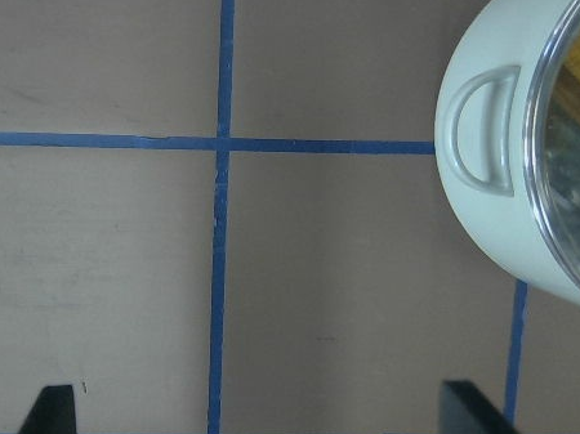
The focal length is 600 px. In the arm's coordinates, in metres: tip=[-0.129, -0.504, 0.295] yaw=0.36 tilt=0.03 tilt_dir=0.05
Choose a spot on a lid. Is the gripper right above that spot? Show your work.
Lid: at (570, 122)
Spot straight below the gripper: (212, 213)
Gap right in the picture ≈ 0.248 m
Gap up in the picture ≈ 0.066 m
Picture right, in the arm's axes = (cos(yaw), sin(yaw)) = (cos(0.36), sin(0.36)) = (0.936, 0.352)
Picture up, in the arm's axes = (-sin(yaw), cos(yaw)) = (-0.352, 0.936)
Move = gap right × picture right + gap up × picture up = 0.248 × (0.936, 0.352) + 0.066 × (-0.352, 0.936) = (0.209, 0.149) m
Target = tip + move = (-0.129, -0.504) + (0.209, 0.149) = (0.080, -0.355) m
Distance to move = √(0.209² + 0.149²) = 0.257 m
Lined up (within 0.02 m)? 0.257 ≥ 0.02, so no
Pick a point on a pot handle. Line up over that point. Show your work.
Pot handle: at (504, 74)
Spot straight below the gripper: (212, 213)
Gap right in the picture ≈ 0.159 m
Gap up in the picture ≈ 0.095 m
Picture right, in the arm's axes = (cos(yaw), sin(yaw)) = (cos(0.36), sin(0.36)) = (0.936, 0.352)
Picture up, in the arm's axes = (-sin(yaw), cos(yaw)) = (-0.352, 0.936)
Move = gap right × picture right + gap up × picture up = 0.159 × (0.936, 0.352) + 0.095 × (-0.352, 0.936) = (0.115, 0.145) m
Target = tip + move = (-0.129, -0.504) + (0.115, 0.145) = (-0.014, -0.359) m
Distance to move = √(0.115² + 0.145²) = 0.185 m
Lined up to begin with (within 0.02 m)? 0.185 ≥ 0.02, so no
